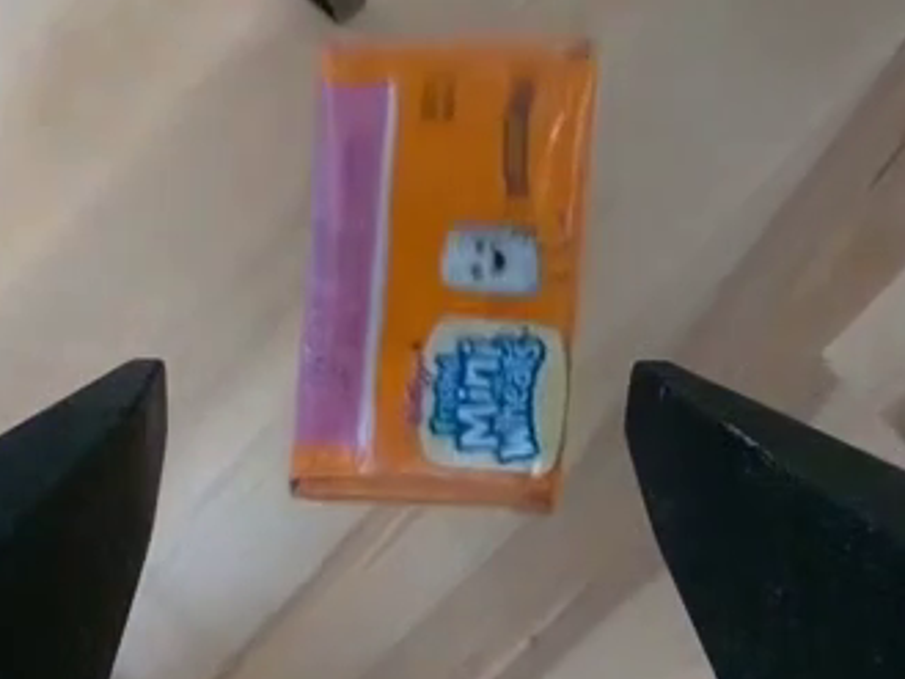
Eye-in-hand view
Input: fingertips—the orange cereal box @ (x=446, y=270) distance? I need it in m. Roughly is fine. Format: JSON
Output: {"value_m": 0.03}
